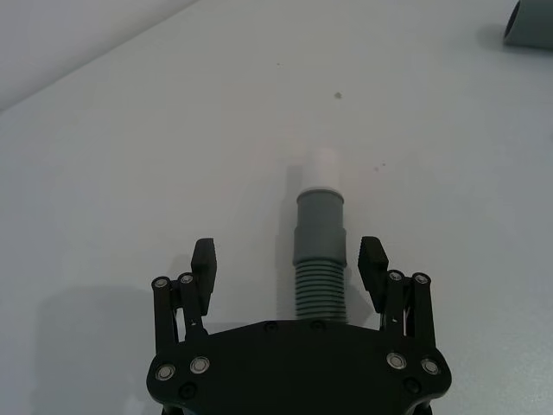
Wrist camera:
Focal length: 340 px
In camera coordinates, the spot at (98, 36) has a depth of 0.311 m.
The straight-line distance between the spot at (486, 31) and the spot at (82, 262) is 0.384 m.
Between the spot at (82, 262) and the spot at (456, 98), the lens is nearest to the spot at (82, 262).
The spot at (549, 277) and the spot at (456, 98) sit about 0.149 m from each other.
